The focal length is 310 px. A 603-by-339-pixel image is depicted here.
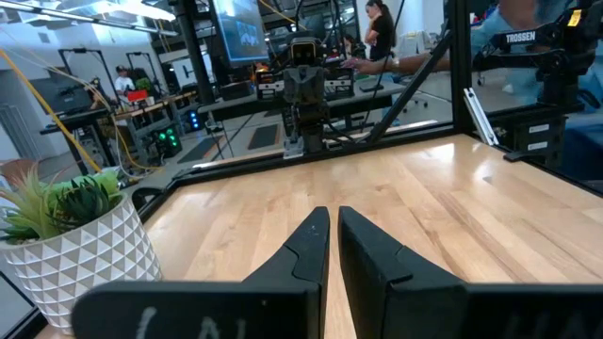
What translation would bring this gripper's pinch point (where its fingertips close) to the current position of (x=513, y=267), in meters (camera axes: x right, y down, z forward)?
(0.204, 0.079, 0.200)

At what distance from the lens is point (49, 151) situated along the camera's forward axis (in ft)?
15.556

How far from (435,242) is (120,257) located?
0.374 metres

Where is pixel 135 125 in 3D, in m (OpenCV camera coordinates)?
(-2.599, -0.721, 4.671)

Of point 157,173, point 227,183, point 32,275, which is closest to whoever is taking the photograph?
point 32,275

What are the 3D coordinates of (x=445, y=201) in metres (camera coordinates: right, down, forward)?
(0.214, 0.043, 0.461)

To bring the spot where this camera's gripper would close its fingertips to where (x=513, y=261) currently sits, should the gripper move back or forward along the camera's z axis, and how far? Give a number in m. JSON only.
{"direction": "forward", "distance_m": 0.210}

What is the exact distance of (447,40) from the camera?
669 mm

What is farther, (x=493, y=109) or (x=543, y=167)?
(x=493, y=109)

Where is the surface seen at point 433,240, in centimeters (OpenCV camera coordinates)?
(16.2, 8.5, 37.8)

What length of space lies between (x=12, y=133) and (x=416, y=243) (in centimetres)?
624.4

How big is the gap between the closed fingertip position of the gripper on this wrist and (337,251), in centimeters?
30.3

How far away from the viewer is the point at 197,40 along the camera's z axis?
110.5cm

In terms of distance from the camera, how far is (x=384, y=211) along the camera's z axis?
470 millimetres

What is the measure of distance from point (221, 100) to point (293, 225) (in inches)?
34.23

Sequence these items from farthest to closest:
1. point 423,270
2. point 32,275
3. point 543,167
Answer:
point 543,167 → point 32,275 → point 423,270

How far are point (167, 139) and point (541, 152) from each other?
16.650ft

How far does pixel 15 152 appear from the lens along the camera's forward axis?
15.196 feet

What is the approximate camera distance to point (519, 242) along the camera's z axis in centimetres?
34.4

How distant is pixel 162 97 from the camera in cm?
521.3

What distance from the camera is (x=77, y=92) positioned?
161.37 inches

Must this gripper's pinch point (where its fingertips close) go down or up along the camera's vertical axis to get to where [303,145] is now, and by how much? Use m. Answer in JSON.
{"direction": "up", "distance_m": 0.091}

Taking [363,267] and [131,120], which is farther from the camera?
[131,120]

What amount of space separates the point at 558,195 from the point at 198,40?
1.140m

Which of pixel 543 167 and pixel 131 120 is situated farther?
pixel 131 120

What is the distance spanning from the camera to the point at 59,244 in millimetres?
308

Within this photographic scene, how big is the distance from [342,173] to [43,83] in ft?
15.637
